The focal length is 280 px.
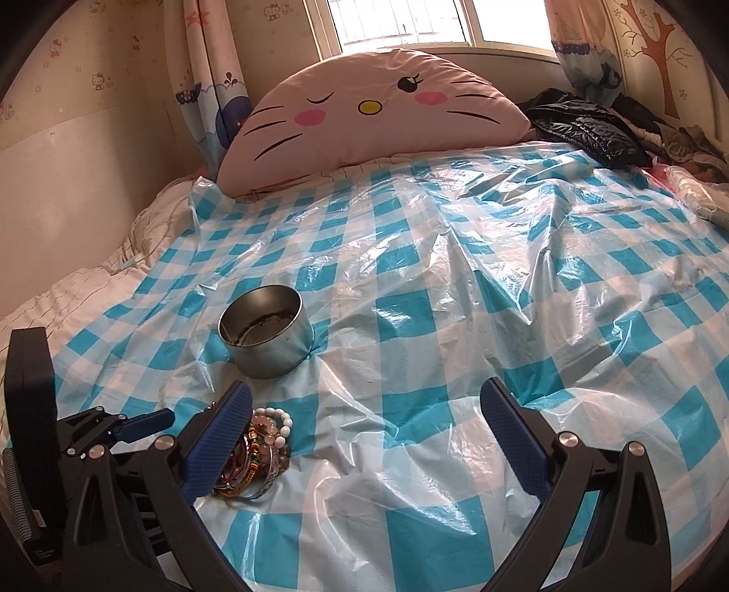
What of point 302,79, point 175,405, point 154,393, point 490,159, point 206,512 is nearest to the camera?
point 206,512

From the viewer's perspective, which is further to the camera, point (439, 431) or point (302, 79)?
point (302, 79)

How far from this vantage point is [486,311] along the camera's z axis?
0.240 metres

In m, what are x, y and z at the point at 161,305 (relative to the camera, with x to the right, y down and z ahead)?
(-0.379, 0.000, 0.417)

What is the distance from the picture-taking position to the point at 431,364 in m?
0.233

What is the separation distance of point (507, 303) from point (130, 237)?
103.7 centimetres

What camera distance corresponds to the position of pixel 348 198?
0.657m

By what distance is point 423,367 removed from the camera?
9.21 inches

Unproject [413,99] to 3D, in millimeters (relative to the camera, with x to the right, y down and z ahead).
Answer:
(148, -640, 690)

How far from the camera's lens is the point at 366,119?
28.87 inches

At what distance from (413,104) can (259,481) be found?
0.947m

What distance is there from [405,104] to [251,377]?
851 mm

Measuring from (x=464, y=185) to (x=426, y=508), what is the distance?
0.614 meters

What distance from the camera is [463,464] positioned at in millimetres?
144

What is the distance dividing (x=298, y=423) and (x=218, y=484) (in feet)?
0.284

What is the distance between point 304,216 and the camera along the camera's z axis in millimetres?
630

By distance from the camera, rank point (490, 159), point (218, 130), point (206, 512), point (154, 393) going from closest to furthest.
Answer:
1. point (206, 512)
2. point (154, 393)
3. point (490, 159)
4. point (218, 130)

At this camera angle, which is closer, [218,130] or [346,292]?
[346,292]

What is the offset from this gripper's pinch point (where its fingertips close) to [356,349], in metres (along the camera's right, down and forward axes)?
(-0.011, 0.007, 0.141)

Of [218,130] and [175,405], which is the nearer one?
[175,405]

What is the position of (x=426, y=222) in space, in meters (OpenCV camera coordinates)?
(0.093, -0.127, 0.412)

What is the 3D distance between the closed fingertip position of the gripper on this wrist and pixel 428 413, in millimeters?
90

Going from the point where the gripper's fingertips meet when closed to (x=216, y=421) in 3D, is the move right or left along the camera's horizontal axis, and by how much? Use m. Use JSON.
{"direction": "left", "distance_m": 0.051}

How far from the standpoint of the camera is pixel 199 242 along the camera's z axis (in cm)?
60.4

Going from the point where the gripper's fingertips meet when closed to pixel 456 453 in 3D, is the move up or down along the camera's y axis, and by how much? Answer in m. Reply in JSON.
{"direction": "down", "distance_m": 0.057}

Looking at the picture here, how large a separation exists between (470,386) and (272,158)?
89.3 centimetres

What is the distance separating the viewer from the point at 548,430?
0.072m
